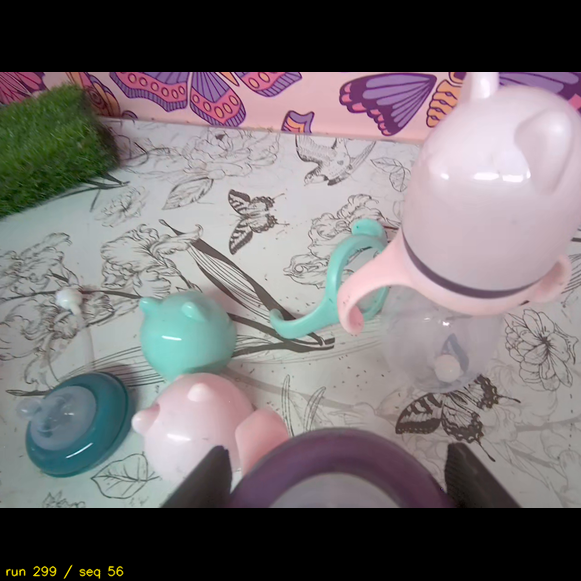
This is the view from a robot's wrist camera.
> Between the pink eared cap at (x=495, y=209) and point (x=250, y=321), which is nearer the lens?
The pink eared cap at (x=495, y=209) is closer to the camera.
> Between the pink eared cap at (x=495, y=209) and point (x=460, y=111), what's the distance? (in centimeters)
About 3.5 cm.
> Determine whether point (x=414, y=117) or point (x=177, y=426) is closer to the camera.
Point (x=177, y=426) is nearer the lens.
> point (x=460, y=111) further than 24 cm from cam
no
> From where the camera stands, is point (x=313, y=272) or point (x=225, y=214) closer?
Going with point (x=313, y=272).
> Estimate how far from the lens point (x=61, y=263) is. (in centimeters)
I'd estimate 37.2 cm.
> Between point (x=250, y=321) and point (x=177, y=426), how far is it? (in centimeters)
Around 10.5 cm, point to point.
